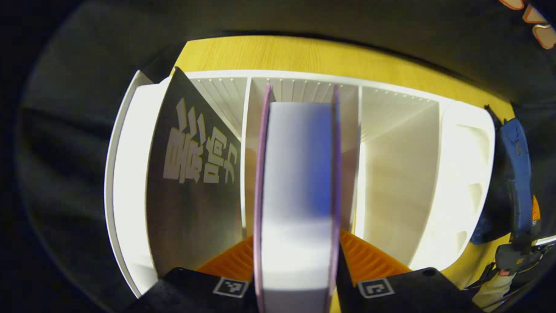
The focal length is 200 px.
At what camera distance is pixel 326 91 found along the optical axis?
0.532 feet

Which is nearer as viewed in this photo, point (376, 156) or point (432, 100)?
point (432, 100)

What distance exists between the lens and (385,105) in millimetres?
175

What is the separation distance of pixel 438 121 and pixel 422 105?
0.026 metres

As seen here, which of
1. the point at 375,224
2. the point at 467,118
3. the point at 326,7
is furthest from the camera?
the point at 375,224

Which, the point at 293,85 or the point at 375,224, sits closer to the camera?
the point at 293,85

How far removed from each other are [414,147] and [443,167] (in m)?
0.047

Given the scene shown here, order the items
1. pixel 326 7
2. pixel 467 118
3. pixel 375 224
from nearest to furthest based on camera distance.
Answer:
1. pixel 467 118
2. pixel 326 7
3. pixel 375 224

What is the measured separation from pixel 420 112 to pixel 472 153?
3.83 inches

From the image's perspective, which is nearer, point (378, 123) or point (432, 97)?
point (432, 97)

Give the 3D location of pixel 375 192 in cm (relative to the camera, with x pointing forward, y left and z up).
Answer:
(27.4, -15.1, -6.6)

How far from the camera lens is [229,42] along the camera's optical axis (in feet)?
1.042

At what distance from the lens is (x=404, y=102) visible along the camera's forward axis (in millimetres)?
160

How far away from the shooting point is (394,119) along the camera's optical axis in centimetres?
20.3

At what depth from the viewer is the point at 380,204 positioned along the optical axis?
0.252 m

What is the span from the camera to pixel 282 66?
31.8cm

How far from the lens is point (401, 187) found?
0.673 ft

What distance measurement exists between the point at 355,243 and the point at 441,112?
0.551 ft

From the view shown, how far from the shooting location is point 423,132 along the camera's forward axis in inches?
6.55

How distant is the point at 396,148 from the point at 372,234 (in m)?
0.159

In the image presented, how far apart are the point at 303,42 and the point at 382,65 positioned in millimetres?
172

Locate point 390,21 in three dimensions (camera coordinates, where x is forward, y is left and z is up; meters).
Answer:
(0.180, -0.153, 0.225)

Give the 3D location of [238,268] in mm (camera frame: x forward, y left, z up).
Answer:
(85, 23, -66)
